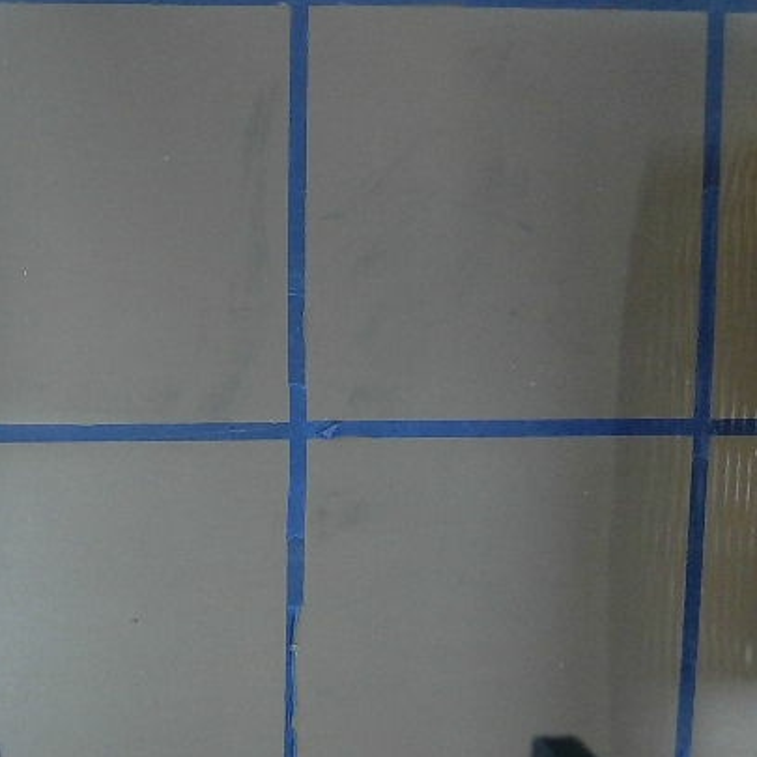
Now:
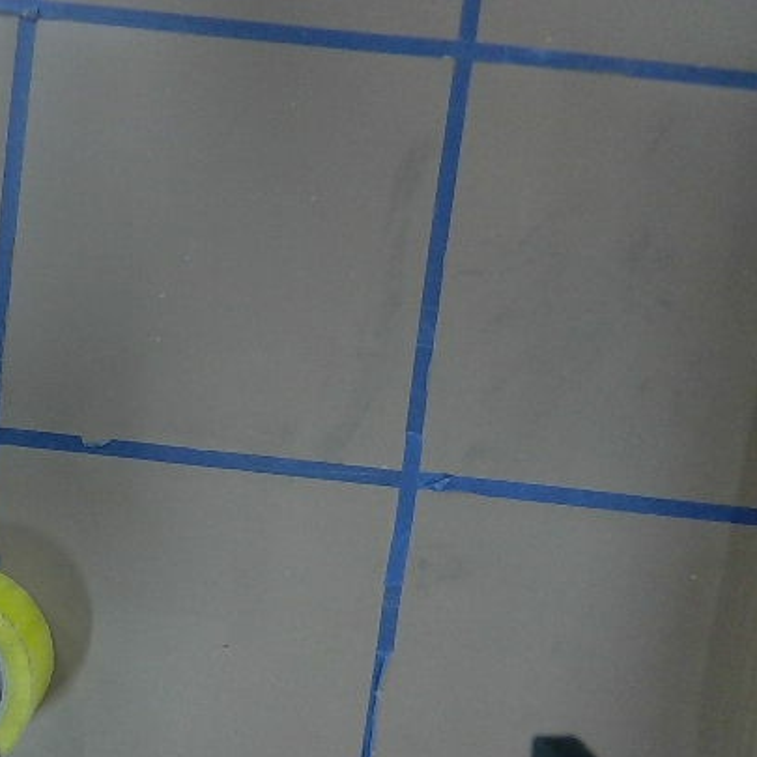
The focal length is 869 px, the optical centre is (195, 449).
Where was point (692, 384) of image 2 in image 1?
[561, 303]
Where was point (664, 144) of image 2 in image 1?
[506, 69]
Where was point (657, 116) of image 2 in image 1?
[495, 42]
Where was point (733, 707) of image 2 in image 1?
[639, 616]
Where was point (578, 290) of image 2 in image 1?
[440, 223]
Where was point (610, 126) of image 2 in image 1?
[451, 56]
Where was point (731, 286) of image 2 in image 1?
[587, 203]
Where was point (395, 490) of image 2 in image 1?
[285, 443]
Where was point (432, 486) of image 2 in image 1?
[322, 434]
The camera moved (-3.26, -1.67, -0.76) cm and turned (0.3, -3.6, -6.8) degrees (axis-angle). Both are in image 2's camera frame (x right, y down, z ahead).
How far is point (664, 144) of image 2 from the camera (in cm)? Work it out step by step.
Same point in image 1: (506, 69)
Lens distortion: small
With the camera's turn undone = (506, 69) rotated by (-0.3, 3.6, 6.8) degrees = (612, 108)
Disparity in x = 612 - 664 = -52 px
Pixels from centre = 612 - 195 = 417 px
Depth = (focal length * move right - pixels from centre * move ahead) / disparity = (869 * (-3.26) - 417 * (-0.76)) / (-52) = (-2832.94 - (-316.92)) / (-52) = -2516.02 / (-52) = 48.4 cm
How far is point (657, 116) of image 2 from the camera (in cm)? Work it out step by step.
Same point in image 1: (495, 42)
Lens distortion: small
With the camera's turn undone = (495, 42) rotated by (-0.3, 3.6, 6.8) degrees = (604, 80)
Disparity in x = 604 - 657 = -53 px
Pixels from centre = 604 - 195 = 409 px
Depth = (focal length * move right - pixels from centre * move ahead) / disparity = (869 * (-3.26) - 409 * (-0.76)) / (-53) = (-2832.94 - (-310.84)) / (-53) = -2522.1 / (-53) = 47.6 cm
